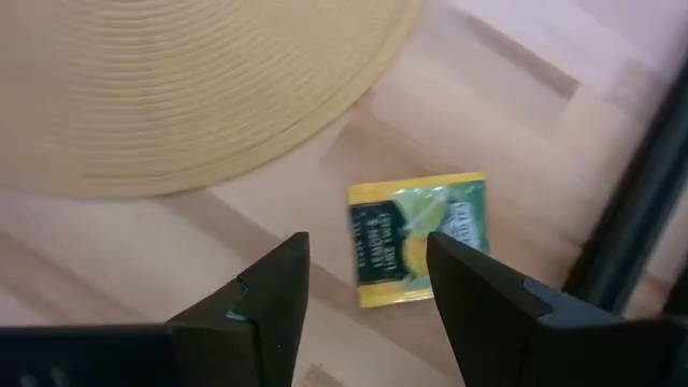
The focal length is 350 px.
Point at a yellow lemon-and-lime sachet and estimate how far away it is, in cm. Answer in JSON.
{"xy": [402, 209], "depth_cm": 19.0}
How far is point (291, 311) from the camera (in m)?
0.08
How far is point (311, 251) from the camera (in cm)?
18.8
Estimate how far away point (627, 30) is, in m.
0.21
